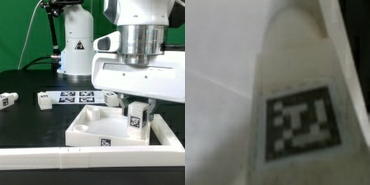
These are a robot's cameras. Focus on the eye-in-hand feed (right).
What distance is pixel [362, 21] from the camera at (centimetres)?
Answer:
The depth is 13.3 centimetres.
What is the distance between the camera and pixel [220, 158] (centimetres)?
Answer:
13.6 centimetres.
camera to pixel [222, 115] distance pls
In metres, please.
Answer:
Pixel [222, 115] sits about 0.130 metres away.
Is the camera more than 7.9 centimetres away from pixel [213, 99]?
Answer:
Yes
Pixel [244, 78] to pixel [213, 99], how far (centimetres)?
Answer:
~1.6 centimetres
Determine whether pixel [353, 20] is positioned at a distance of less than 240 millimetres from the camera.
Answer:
Yes
